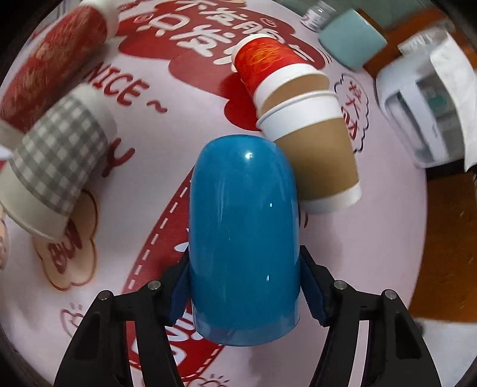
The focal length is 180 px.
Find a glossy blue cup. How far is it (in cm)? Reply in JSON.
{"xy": [244, 246], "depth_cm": 7.8}
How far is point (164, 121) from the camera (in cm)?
12.5
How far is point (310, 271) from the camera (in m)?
0.09
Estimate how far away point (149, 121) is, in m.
0.12
